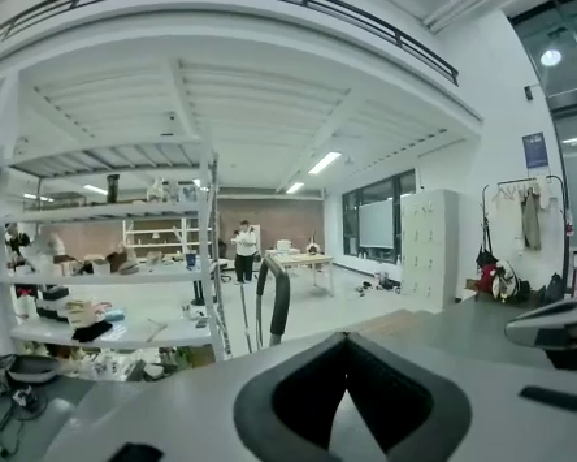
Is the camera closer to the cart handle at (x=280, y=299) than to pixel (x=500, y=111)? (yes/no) yes
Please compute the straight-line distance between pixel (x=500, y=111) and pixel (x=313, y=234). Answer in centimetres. 551.5 centimetres
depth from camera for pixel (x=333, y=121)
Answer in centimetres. 250.8 centimetres
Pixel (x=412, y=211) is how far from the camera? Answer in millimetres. 2801 millimetres
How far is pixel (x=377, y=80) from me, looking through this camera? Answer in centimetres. 141.5 centimetres
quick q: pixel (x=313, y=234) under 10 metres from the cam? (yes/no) yes
